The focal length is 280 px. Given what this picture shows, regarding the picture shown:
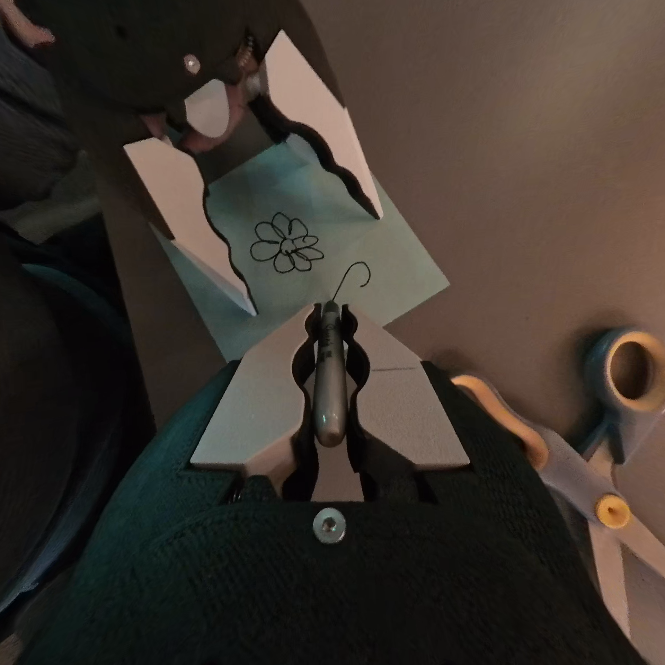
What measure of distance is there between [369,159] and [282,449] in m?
0.205

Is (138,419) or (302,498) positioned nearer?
(302,498)

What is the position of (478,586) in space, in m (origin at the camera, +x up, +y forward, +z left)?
(-0.039, 0.043, -0.022)

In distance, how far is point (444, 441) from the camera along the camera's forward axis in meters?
0.069

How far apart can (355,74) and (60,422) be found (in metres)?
0.334

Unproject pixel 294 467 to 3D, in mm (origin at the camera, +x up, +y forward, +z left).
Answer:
(-36, 74, 10)

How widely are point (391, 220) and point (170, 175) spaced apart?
0.436 ft

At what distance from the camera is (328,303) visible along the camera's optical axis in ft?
0.562

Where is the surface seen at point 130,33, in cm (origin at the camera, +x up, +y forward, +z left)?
(11.2, 10.4, 7.5)

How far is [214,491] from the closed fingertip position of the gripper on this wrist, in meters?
0.108

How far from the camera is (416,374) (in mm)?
89

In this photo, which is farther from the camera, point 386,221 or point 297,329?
point 386,221

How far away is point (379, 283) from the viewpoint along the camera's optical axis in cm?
18.9

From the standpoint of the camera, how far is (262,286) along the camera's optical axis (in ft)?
0.635

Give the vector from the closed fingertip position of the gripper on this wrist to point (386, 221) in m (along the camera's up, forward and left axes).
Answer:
(0.063, 0.040, -0.038)

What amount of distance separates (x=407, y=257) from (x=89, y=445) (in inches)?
11.57

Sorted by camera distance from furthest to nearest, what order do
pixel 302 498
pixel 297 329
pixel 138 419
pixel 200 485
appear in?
pixel 138 419 → pixel 302 498 → pixel 297 329 → pixel 200 485

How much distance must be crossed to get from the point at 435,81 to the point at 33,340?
0.348 metres

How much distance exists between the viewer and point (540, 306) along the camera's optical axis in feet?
0.594

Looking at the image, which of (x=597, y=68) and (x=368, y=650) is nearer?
(x=368, y=650)

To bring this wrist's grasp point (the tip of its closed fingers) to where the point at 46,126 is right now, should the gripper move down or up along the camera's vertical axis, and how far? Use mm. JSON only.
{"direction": "up", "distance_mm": 127}

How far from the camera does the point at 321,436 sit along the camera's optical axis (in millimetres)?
80

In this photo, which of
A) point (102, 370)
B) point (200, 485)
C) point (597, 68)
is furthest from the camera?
point (102, 370)

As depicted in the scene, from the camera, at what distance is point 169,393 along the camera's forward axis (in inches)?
7.42

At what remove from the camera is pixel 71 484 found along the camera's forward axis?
0.709 feet

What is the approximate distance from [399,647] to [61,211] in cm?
160.6

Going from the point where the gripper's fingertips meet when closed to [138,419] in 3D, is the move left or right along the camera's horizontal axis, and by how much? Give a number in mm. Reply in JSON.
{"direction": "left", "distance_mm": 199}
